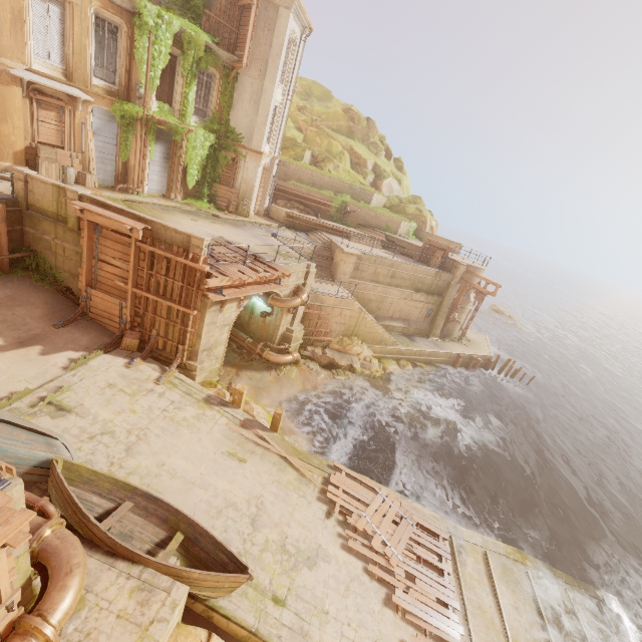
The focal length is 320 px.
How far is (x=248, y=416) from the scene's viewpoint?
1302 centimetres

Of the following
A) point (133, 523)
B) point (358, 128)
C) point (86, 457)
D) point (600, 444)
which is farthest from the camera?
point (358, 128)

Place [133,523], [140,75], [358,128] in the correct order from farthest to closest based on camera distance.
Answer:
[358,128]
[140,75]
[133,523]

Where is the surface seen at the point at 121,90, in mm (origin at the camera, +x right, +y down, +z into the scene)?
(-10536, -12181, 16984)

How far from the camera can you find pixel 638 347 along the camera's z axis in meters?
74.8

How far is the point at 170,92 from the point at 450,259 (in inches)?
993

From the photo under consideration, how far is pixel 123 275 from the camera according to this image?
12.7 m

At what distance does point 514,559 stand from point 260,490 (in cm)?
1088

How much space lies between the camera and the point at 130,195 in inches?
733

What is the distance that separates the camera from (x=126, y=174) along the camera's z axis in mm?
18625

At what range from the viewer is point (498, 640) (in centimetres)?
1015

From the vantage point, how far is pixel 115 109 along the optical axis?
55.6 feet

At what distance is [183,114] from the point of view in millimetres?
19266

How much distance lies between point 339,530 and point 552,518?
1370 centimetres

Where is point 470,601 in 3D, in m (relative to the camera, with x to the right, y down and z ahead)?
(5.11, 9.55, 10.93)

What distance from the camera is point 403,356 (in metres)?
25.4

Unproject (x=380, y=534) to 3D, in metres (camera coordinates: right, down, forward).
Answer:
(2.08, 7.42, 11.18)

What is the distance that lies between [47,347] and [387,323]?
2152 cm

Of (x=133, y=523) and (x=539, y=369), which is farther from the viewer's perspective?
(x=539, y=369)

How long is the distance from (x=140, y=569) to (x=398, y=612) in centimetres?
754

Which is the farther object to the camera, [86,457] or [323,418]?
[323,418]

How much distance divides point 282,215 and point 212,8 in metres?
12.3

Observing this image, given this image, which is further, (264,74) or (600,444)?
(600,444)
